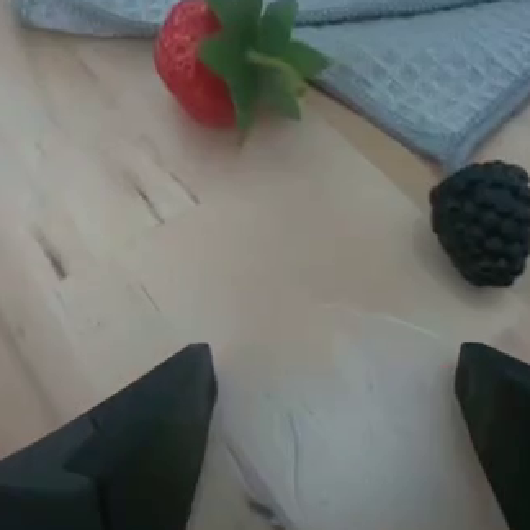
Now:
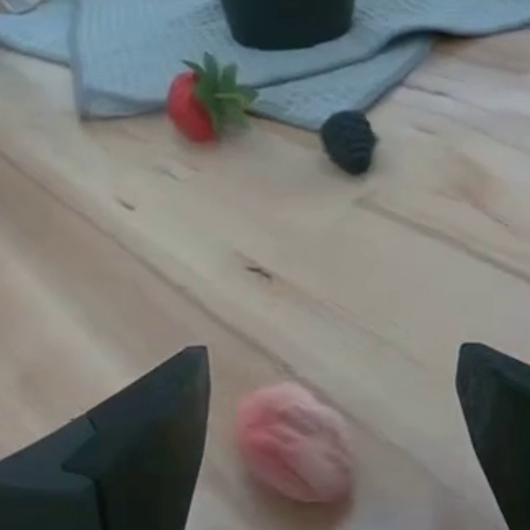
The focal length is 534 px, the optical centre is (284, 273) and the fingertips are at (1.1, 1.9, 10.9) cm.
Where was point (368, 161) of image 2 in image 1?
[516, 275]
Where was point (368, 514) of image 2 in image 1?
out of view
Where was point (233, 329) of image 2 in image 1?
out of view
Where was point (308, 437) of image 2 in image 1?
out of view
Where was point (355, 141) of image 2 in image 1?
[500, 237]
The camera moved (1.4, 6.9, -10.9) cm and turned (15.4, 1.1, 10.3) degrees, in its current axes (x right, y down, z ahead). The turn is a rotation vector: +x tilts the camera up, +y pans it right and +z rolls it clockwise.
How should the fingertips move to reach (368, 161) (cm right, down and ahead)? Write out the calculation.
Match in image 1: (516, 275)
Lens distortion: small
Without the rotation = (516, 275) rotated by (-15.4, -1.1, -10.3) degrees = (520, 378)
Disparity in y = 378 − 161 = 217 px
Pixels from centre = 378 − 273 = 105 px
Depth = (focal length × move down − pixels from centre × move ahead) / disparity = (534 × 6.9 − 105 × (-10.9)) / 217 = (3684.6 − (-1144.5)) / 217 = 4829.1 / 217 = 22.3 cm
Right of the camera = (x − centre x) × depth / focal length = (368 − 284) × 22.3 / 534 = 3.5 cm
Down from the camera = (y − centre y) × depth / focal length = (161 − 273) × 22.3 / 534 = -4.7 cm
From the fingertips = (right, down, depth) − fingertips = (3.5, -4.7, 22.3) − (1.1, 1.9, 10.9) = (2.4, -6.6, 11.4) cm
Would the fingertips close on that exact spot? no
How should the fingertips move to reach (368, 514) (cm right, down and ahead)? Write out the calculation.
Match in image 1: out of view, so can't triangulate
Depth by eye ≈ 12.8 cm
Right of the camera = (x − centre x) × depth / focal length = (368 − 284) × 12.8 / 534 = 2.0 cm
Down from the camera = (y − centre y) × depth / focal length = (514 − 273) × 12.8 / 534 = 5.8 cm
From the fingertips = (right, down, depth) − fingertips = (2.0, 5.8, 12.8) − (1.1, 1.9, 10.9) = (0.9, 3.9, 1.9) cm
Would the fingertips close on that exact spot? no
